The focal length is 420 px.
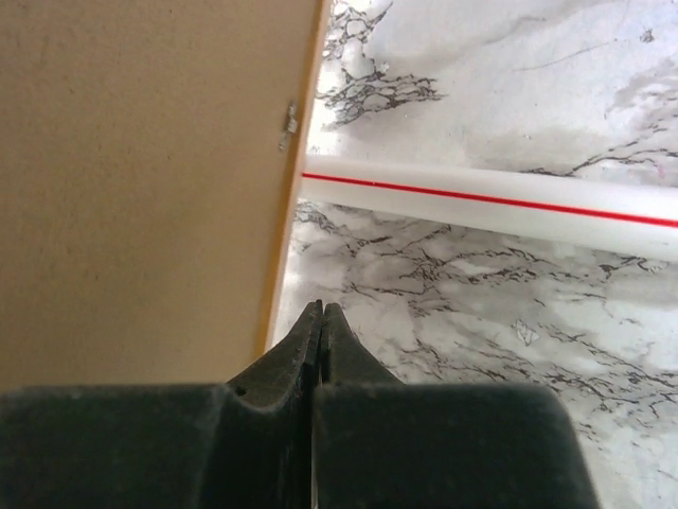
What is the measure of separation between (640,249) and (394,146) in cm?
12.0

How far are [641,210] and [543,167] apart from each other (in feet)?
0.163

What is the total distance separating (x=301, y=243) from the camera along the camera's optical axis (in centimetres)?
25.6

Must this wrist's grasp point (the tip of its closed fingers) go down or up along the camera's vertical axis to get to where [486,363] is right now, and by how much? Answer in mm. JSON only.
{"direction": "down", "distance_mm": 30}

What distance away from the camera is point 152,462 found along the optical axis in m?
0.030

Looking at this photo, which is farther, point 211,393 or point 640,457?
point 640,457

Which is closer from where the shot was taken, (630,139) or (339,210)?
(630,139)

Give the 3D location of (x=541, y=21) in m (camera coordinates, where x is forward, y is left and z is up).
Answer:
(0.171, -0.083, 0.098)

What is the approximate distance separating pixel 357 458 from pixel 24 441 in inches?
1.00

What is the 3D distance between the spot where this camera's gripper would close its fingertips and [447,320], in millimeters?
81

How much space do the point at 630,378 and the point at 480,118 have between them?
4.92 inches

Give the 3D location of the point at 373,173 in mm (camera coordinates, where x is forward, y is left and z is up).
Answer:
(188, -14, 38)

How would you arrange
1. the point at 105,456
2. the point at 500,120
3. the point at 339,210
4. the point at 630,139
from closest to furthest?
the point at 105,456
the point at 630,139
the point at 500,120
the point at 339,210

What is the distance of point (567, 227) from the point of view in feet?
0.476

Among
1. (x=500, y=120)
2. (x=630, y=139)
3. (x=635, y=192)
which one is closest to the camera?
(x=635, y=192)

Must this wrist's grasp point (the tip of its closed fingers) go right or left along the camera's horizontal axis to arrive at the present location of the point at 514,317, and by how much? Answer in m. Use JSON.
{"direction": "right", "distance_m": 0.083}

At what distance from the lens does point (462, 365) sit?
0.661 feet

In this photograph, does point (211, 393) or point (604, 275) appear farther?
point (604, 275)

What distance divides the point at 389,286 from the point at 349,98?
0.348 ft

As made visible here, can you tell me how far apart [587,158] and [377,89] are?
0.353 feet

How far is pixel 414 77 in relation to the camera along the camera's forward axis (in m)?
0.206

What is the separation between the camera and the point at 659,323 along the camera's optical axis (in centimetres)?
15.5

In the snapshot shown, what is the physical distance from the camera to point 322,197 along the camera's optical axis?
208 mm

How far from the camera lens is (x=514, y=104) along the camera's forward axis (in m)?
0.180

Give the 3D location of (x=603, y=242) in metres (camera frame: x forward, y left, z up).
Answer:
(0.140, -0.089, 0.005)

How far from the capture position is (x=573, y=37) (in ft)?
0.541

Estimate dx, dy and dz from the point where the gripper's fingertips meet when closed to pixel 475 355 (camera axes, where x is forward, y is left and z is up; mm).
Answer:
(49, -69, -27)
